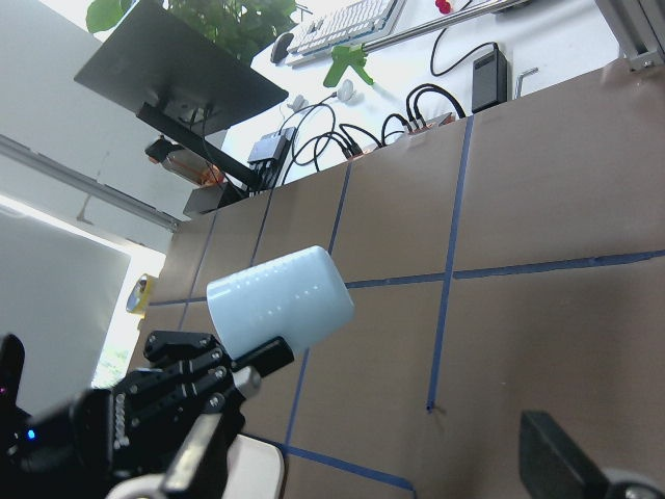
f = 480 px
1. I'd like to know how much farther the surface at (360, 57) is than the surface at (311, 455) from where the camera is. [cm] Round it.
32cm
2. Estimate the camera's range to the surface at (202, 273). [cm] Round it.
112cm
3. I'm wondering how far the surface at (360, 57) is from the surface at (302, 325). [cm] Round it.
76cm
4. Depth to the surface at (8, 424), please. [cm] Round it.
30cm
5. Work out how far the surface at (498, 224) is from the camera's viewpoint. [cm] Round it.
57cm
